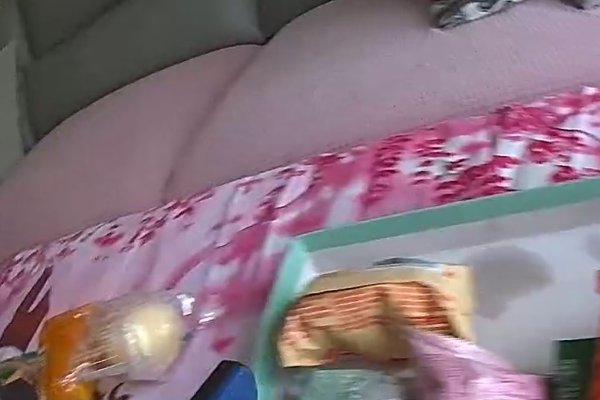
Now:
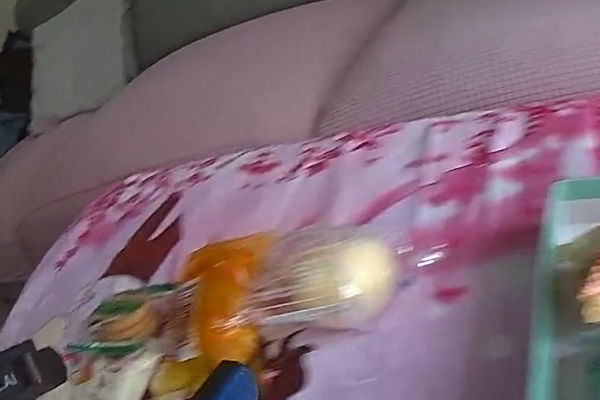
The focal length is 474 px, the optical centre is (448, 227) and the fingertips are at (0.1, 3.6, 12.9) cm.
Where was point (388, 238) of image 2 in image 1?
[177, 300]
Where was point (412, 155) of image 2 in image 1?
[217, 218]
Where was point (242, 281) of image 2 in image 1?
[76, 345]
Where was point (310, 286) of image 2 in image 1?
[111, 346]
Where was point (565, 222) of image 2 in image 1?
[311, 271]
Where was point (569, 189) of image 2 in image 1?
[308, 242]
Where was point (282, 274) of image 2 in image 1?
[93, 338]
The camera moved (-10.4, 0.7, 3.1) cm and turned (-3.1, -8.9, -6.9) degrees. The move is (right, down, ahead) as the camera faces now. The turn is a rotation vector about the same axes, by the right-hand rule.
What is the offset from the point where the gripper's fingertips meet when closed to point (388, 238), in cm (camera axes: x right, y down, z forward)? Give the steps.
Same point in image 1: (177, 300)
Lens distortion: too large to triangulate
Depth by eye ≈ 29.4 cm
Right of the camera = (x - centre x) × depth / focal length = (388 - 448) × 29.4 / 474 = -3.7 cm
Down from the camera = (y - centre y) × depth / focal length = (238 - 227) × 29.4 / 474 = 0.7 cm
Offset = (right, down, depth) - fingertips = (-3.7, 0.7, 29.4) - (0.1, 3.6, 12.9) = (-3.8, -2.9, 16.5) cm
Between the fingers? no
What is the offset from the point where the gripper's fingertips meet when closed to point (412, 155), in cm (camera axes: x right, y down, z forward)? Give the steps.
Same point in image 1: (217, 218)
Lens distortion: too large to triangulate
Depth by eye ≈ 35.7 cm
Right of the camera = (x - centre x) × depth / focal length = (412 - 448) × 35.7 / 474 = -2.7 cm
Down from the camera = (y - centre y) × depth / focal length = (155 - 227) × 35.7 / 474 = -5.4 cm
Offset = (right, down, depth) - fingertips = (-2.7, -5.4, 35.7) - (0.1, 3.6, 12.9) = (-2.8, -9.0, 22.8) cm
Between the fingers? no
